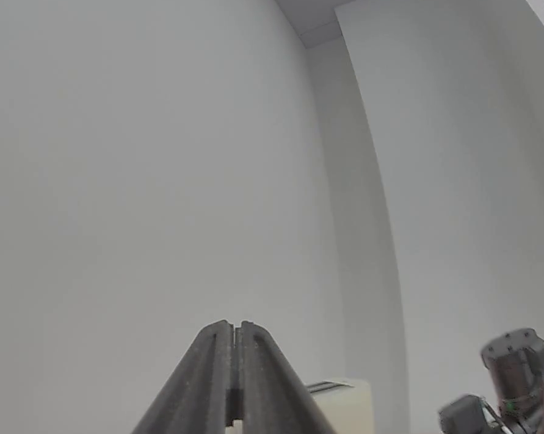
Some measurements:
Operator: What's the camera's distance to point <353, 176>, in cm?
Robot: Roughly 189 centimeters
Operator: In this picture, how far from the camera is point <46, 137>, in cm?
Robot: Roughly 40 centimeters
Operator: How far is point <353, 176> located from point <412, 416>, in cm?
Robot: Roughly 128 centimeters
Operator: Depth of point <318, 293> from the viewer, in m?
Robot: Roughly 1.39 meters
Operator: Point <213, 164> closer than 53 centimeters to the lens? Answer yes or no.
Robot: No
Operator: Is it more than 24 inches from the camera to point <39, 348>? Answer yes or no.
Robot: No
